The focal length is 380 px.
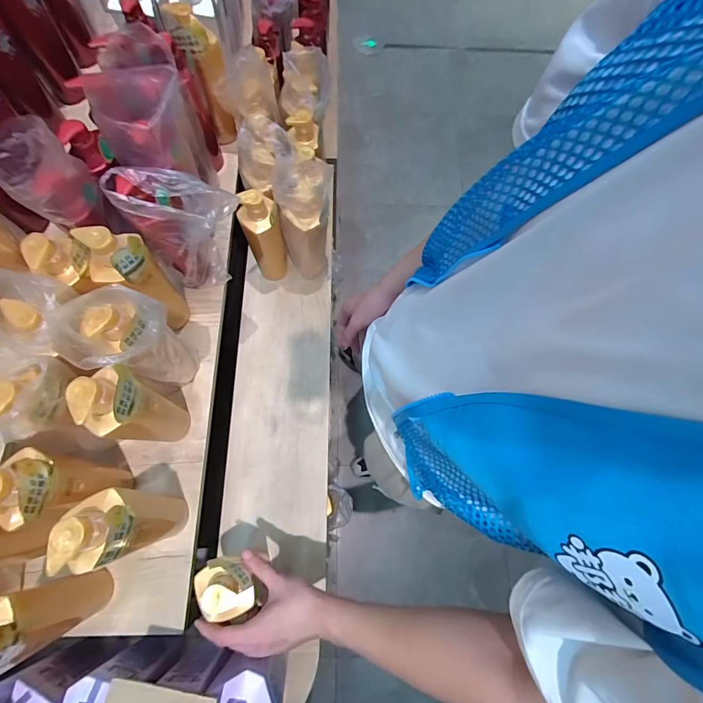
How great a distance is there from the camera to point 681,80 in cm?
18.0

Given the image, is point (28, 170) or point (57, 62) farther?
point (57, 62)

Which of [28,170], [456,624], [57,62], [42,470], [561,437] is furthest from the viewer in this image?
[57,62]

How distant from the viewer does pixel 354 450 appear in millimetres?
1464

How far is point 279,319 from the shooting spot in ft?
2.834

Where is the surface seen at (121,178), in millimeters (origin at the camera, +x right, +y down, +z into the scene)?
(-298, -225, 499)

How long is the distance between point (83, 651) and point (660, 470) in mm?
763

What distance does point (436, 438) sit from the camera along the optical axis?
0.302m

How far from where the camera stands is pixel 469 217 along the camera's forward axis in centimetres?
32.9

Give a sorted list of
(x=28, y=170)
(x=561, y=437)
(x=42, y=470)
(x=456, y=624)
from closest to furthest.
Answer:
(x=561, y=437) → (x=456, y=624) → (x=42, y=470) → (x=28, y=170)

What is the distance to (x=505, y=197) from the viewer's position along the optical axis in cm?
28.3

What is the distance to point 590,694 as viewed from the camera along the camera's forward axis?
0.236 metres

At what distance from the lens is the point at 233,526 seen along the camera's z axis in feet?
2.383

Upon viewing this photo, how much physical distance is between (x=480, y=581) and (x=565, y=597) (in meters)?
1.258

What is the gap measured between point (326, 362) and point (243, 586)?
447mm

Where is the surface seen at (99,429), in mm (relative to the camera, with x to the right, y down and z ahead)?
(-296, 92, 452)

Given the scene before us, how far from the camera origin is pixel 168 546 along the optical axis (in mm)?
594

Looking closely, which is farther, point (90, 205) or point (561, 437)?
point (90, 205)

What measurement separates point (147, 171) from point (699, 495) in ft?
2.006

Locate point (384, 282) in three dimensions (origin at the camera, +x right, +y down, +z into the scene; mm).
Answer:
(52, -107, 596)

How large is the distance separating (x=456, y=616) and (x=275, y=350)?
0.593 m

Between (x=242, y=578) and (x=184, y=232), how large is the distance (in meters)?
0.485

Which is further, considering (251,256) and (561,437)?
(251,256)
